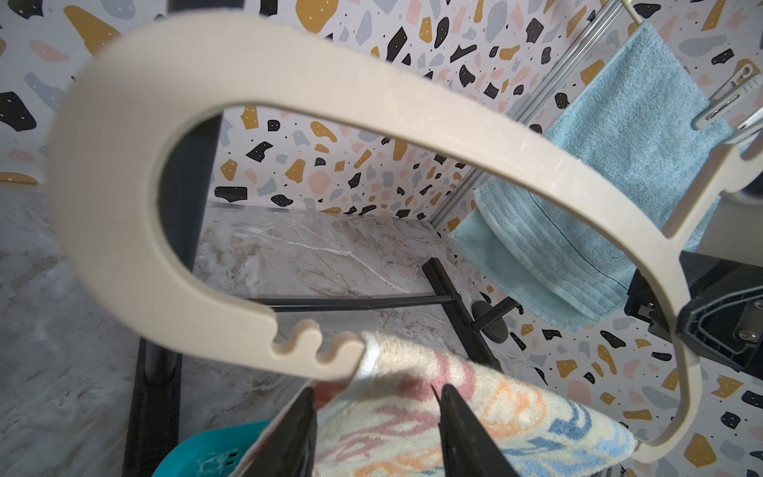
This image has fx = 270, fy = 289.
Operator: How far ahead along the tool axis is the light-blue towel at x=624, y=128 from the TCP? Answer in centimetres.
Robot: 30.4cm in the pointing direction.
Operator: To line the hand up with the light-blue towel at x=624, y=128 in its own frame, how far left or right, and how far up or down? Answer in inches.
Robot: Move 12.4in right and 2.5in up.
